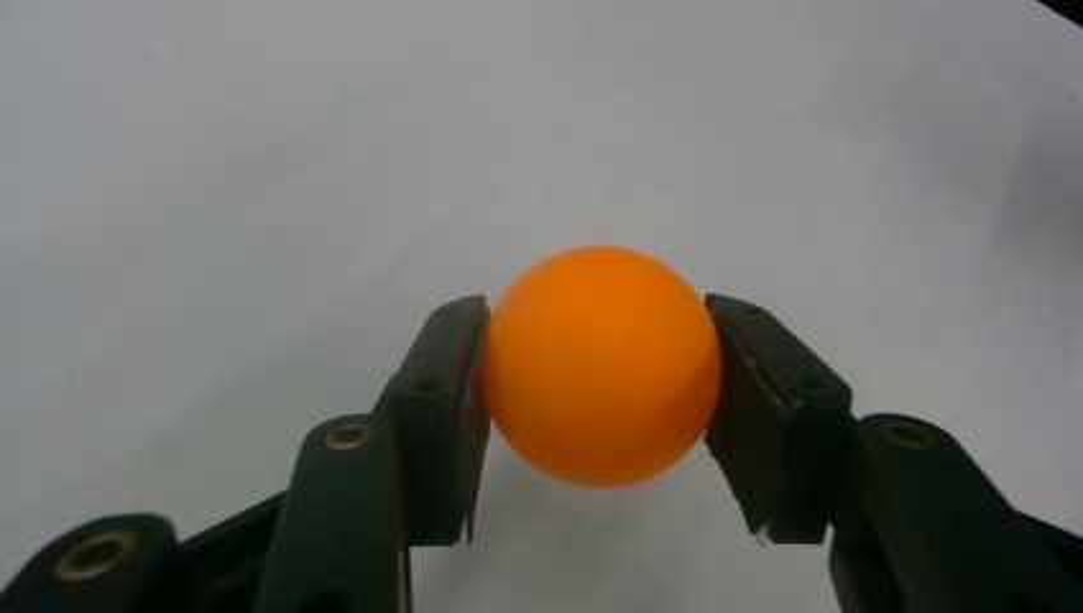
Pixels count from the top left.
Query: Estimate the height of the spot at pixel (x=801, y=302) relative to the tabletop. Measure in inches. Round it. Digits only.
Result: 0
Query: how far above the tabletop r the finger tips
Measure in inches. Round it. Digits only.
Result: 2
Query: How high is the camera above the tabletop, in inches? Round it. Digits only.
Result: 6
